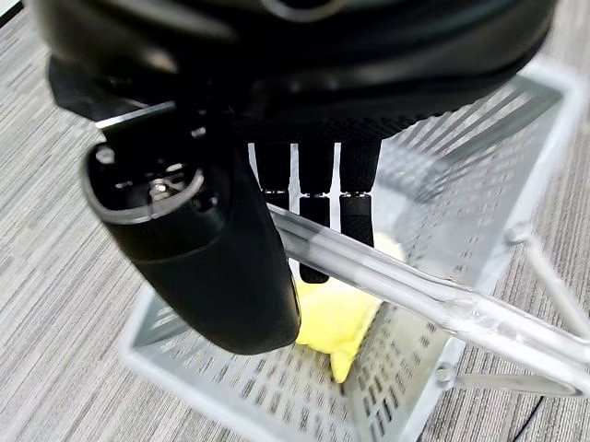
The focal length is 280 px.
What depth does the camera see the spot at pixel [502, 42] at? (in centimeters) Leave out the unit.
5.0
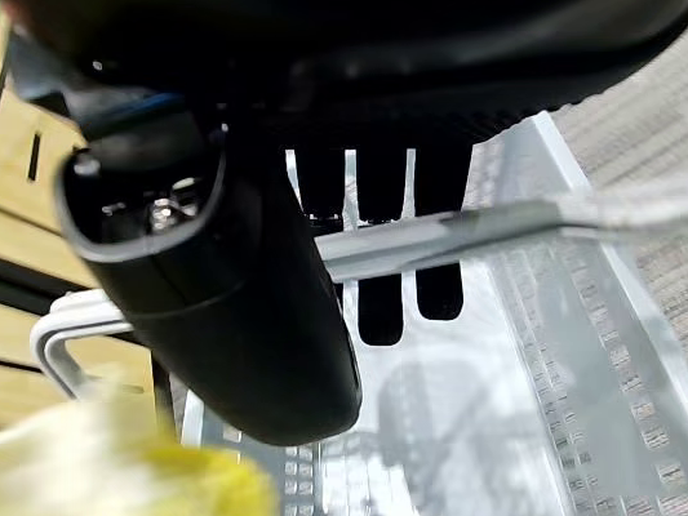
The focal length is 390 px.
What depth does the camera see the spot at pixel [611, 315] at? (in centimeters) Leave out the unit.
20.2
